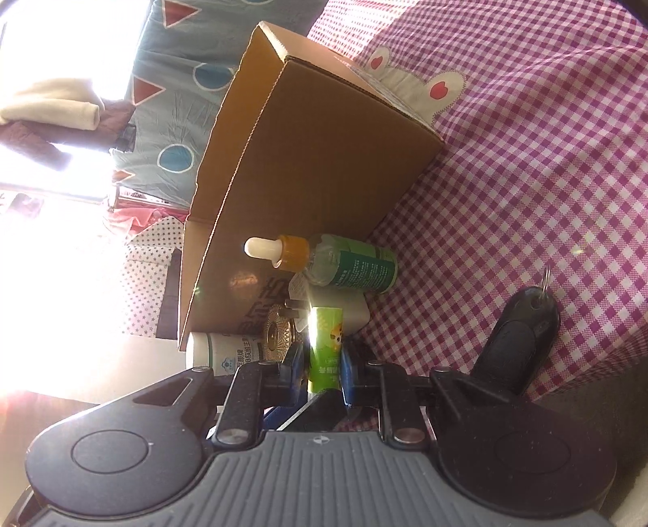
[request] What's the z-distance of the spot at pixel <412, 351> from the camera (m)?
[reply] 0.169 m.
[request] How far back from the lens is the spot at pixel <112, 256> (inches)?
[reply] 67.6 in.
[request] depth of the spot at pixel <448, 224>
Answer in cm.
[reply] 15.8 cm.
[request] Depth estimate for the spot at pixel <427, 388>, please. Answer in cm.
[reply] 8.4 cm.
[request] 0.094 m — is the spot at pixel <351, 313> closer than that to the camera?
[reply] Nope.
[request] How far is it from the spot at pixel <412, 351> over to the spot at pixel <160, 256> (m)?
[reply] 1.292 m.
